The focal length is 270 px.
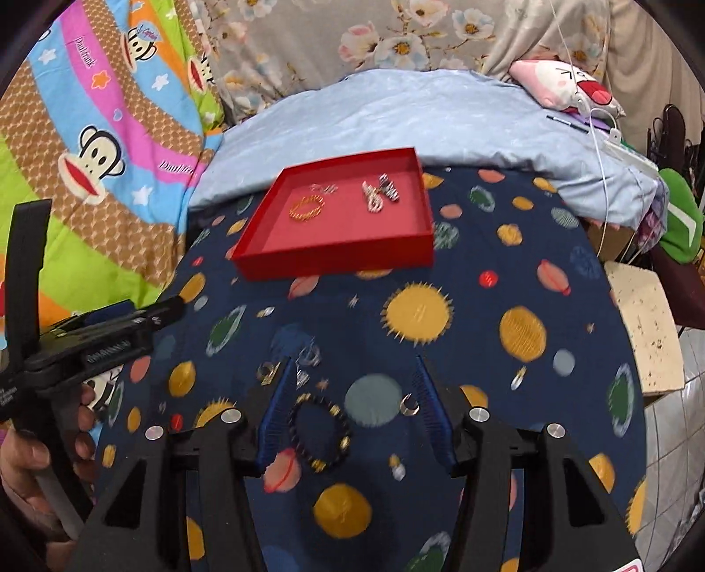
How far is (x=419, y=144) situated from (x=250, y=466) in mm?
522

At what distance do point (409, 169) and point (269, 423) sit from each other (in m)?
0.456

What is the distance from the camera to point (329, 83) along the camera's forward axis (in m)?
0.925

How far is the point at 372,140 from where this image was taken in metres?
0.488

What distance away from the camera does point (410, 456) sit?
0.185 metres

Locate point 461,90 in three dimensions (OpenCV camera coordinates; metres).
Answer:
(0.375, -0.720, 0.700)

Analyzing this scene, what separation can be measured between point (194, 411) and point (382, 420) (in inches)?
8.09

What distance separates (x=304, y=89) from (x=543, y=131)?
994 millimetres

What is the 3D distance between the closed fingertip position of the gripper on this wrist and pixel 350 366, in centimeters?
12.2

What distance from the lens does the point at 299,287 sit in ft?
1.057

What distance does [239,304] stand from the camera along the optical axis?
1.078ft

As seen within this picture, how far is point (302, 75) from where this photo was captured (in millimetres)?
884

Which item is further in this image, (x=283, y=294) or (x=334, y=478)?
(x=283, y=294)

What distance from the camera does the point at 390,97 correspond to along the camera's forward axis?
712 mm

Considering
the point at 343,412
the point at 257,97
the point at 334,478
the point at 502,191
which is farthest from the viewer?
the point at 257,97

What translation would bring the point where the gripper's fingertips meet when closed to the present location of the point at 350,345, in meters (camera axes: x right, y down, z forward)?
(-0.005, 0.011, 0.132)

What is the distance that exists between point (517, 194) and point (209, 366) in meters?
0.493

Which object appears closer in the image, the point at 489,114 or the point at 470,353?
the point at 470,353

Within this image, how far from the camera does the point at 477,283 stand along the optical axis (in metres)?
0.269

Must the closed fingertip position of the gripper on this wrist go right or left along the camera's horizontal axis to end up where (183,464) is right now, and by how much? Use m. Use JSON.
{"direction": "left", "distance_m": 0.053}

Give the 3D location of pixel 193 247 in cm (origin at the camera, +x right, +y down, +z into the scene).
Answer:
(-31.2, -9.5, 46.0)

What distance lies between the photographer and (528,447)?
0.206 ft

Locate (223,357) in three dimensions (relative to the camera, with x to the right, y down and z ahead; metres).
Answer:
(-0.150, 0.071, 0.283)

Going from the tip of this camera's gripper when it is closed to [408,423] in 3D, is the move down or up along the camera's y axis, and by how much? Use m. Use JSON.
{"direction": "down", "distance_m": 0.068}

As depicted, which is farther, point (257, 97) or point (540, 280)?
point (257, 97)

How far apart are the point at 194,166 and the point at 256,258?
1.714 ft

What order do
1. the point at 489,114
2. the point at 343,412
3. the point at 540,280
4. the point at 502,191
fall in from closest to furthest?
1. the point at 343,412
2. the point at 540,280
3. the point at 502,191
4. the point at 489,114
